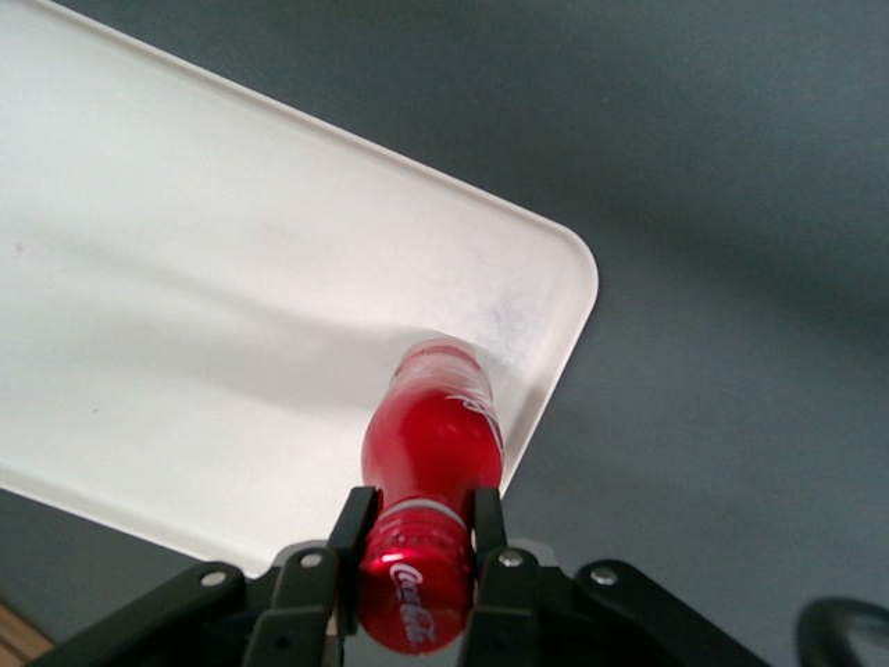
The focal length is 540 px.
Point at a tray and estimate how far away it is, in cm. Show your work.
Position in the image: (224, 264)
Edges: (132, 532), (312, 118)
Apparent span = sqrt((312 - 132)^2 + (532 - 118)^2) = 451 px
True span ≈ 27.3 cm
Distance = focal length * true span / apparent span = 540 * 27.3 / 451 = 32.7 cm
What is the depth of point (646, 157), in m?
0.29
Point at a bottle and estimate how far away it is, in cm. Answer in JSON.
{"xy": [434, 443], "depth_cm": 16.5}
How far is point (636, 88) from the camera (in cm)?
28.8
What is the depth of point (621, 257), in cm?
30.6
